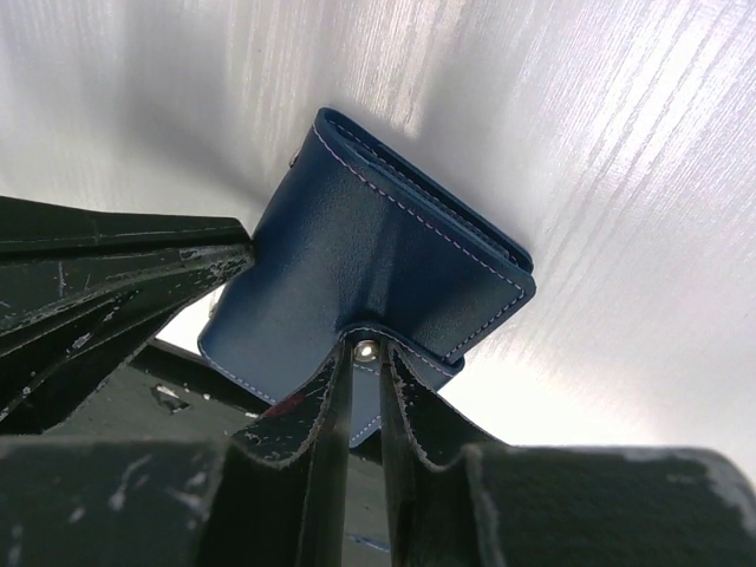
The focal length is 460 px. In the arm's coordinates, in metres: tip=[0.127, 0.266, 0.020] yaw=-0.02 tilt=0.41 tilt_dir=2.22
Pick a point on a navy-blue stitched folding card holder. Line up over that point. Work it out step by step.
Navy-blue stitched folding card holder: pixel (369, 253)
Spot straight below the gripper: (366, 350)
Offset right in the image ≈ 0.000 m
Offset up in the image ≈ 0.034 m
Image right, in the arm's axes = (cos(yaw), sin(yaw)) = (cos(-0.02), sin(-0.02)) = (1.000, -0.020)
Image up, in the arm's axes = (-sin(yaw), cos(yaw)) = (0.020, 1.000)
Move = offset right × image right + offset up × image up = 0.000 × (1.000, -0.020) + 0.034 × (0.020, 1.000) = (0.001, 0.034) m
Target = tip + move = (0.127, 0.266) + (0.001, 0.034) = (0.128, 0.300) m
Distance to move = √(0.001² + 0.034²) = 0.034 m
Lined up to begin with (within 0.02 m)? 0.034 ≥ 0.02, so no
